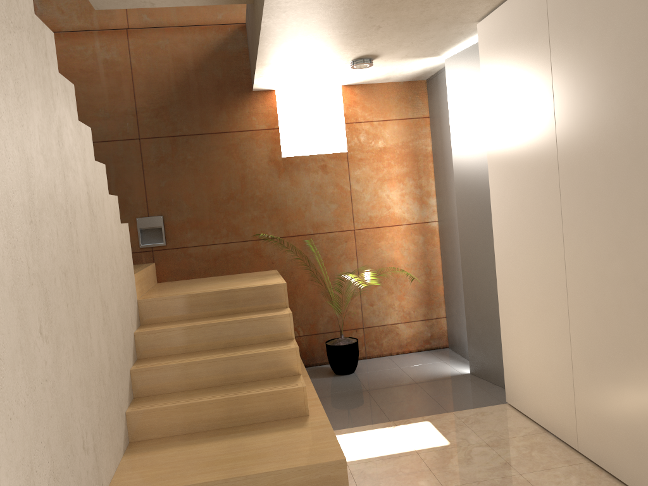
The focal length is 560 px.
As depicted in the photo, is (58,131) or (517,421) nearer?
(58,131)

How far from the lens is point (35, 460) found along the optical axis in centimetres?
187

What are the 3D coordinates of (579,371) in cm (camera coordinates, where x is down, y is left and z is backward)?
(66, -130, -286)

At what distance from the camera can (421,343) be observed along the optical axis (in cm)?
531

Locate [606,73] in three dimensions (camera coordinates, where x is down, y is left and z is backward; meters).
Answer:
(-0.73, -1.22, -2.43)

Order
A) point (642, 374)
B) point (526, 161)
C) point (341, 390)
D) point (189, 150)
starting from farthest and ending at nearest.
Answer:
point (189, 150) > point (341, 390) > point (526, 161) > point (642, 374)

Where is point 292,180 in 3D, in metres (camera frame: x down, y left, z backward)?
(-0.57, 0.28, -5.05)

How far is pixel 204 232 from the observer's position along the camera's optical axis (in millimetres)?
4951

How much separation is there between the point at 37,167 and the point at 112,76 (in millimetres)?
2901

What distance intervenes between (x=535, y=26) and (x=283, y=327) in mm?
2376

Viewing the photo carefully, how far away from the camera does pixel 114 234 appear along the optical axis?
11.2 feet

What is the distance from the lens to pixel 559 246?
9.60ft

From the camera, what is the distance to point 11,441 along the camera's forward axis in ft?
5.59

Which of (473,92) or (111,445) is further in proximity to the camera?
(473,92)

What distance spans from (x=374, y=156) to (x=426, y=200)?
64cm

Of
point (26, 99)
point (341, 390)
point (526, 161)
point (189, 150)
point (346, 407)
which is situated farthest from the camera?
point (189, 150)

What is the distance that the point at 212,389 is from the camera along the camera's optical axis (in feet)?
11.4

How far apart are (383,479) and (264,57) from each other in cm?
282

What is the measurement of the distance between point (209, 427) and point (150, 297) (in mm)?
1148

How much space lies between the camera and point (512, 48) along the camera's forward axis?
3182 millimetres

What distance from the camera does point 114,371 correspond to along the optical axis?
3071 millimetres

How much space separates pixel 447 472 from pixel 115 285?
2.12 m

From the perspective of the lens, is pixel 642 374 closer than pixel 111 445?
Yes
